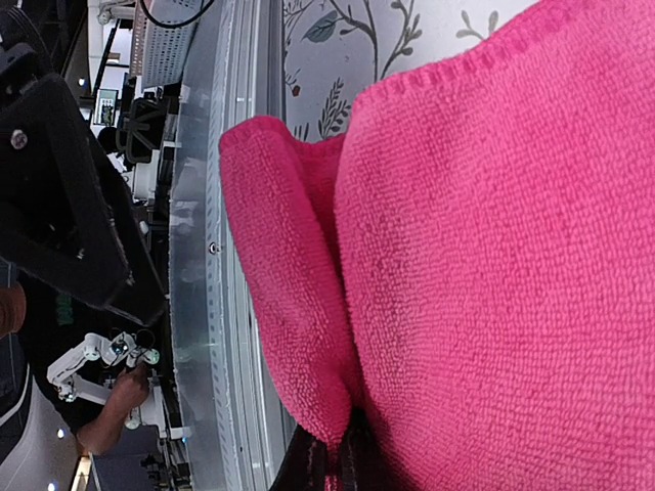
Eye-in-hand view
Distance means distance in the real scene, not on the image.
[request] Can you measure the point at (408, 100) to the point at (203, 477)? Roughly is fine. Answer in a sentence.
[reply] My estimate is 0.54m.
[request] Say the depth of the point at (408, 100). Roughly is fine. Tell me briefly.
[reply] 0.07m or so.
[request] What is the direct line distance between the point at (586, 137) and the point at (335, 71)? Roughly is fine. Tell me briefly.
[reply] Just about 0.10m.
[request] Is the separation between the point at (586, 137) and the camera under 0.022m?
[reply] no
[request] Is it the point at (226, 179) or the point at (335, 71) that's farther from the camera? Answer in a sentence.
[reply] I think the point at (335, 71).
[request] Please tell me the depth of the point at (336, 378) as seen from the camera. Roughly is fine. Tell me briefly.
[reply] 0.08m or so.
[request] What's the straight distance from the point at (336, 378) over to the point at (226, 179)? Roughly is fine. Tell me briefly.
[reply] Roughly 0.06m in a straight line.
[request] Is it the point at (381, 19) or the point at (203, 477) that's farther from the camera? Answer in a sentence.
[reply] The point at (203, 477), it's more distant.
